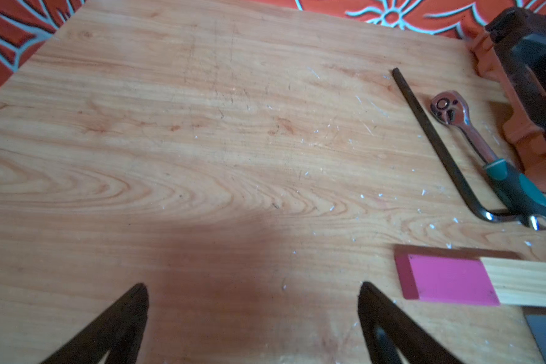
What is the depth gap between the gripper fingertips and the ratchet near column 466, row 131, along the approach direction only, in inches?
6.3in.
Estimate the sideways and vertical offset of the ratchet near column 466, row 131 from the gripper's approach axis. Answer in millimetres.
Right by 234mm, up by 26mm.
